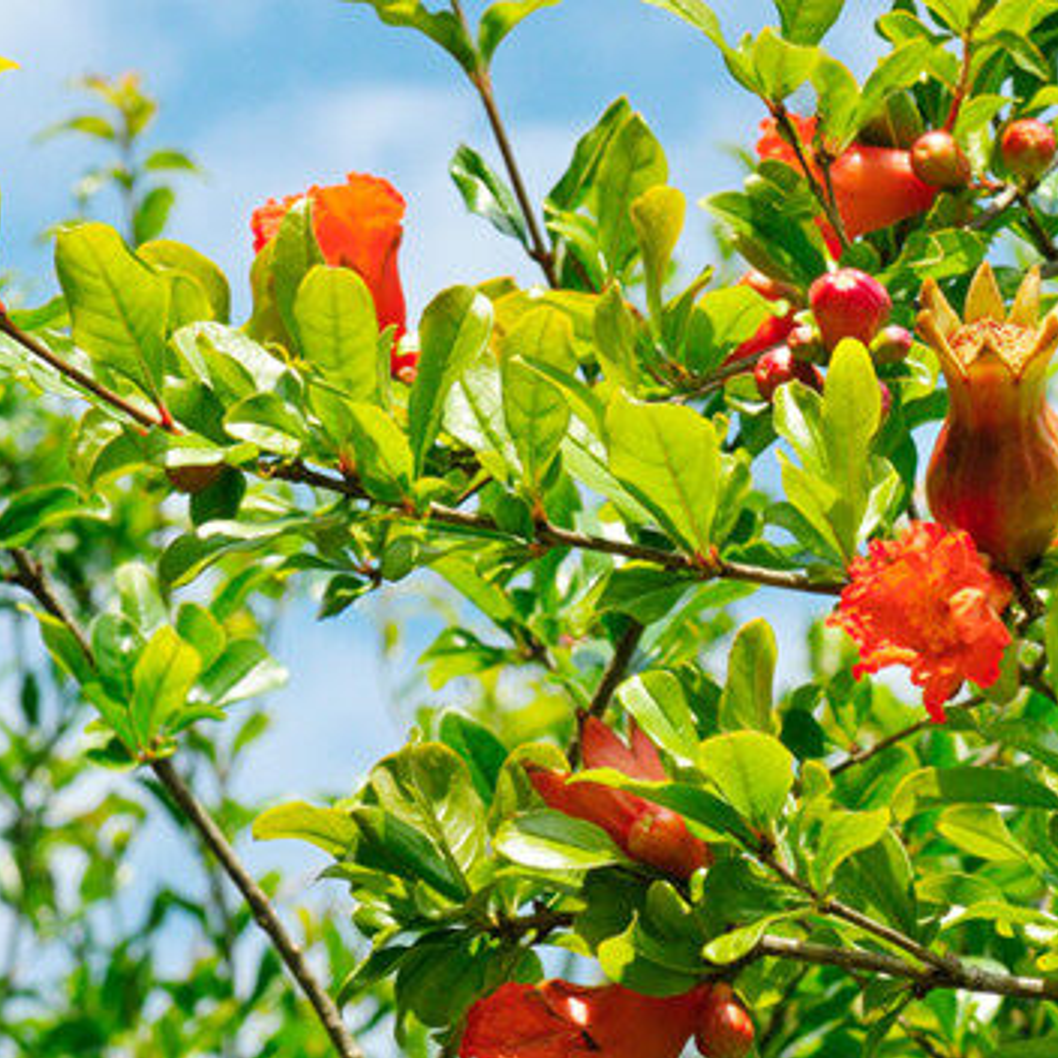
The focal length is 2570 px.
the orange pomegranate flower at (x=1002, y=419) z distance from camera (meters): 0.454
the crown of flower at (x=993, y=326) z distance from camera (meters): 0.466
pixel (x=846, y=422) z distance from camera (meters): 0.450
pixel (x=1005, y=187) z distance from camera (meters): 0.577
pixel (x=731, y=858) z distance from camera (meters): 0.442
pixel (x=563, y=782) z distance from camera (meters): 0.458
